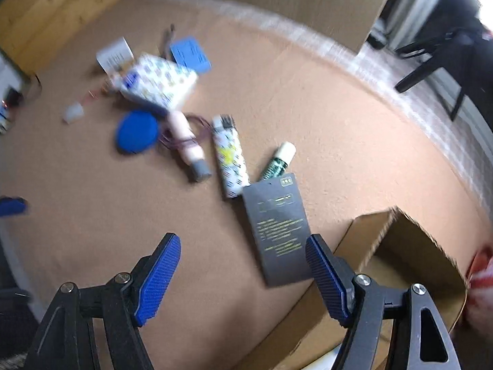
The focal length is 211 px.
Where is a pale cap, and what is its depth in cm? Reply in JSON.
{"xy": [285, 152], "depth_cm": 18.3}
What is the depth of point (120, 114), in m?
0.208
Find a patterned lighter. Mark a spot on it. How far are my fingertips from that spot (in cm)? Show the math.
Where the fingertips would meet: pixel (243, 238), depth ≈ 12.9 cm
Patterned lighter: pixel (229, 156), depth ≈ 18.6 cm
Forward = object depth - fingertip depth = 18.6 - 12.9 = 5.7 cm
Right of the fingertips ≈ -1.2 cm
Down from the fingertips ≈ -5.8 cm
Straight-line distance = sqrt(forward^2 + right^2 + down^2) = sqrt(5.7^2 + (-1.2)^2 + (-5.8)^2) = 8.2 cm
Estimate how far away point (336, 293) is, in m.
0.067
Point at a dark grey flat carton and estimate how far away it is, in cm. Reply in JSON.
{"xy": [280, 228], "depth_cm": 17.2}
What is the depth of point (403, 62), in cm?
24.8
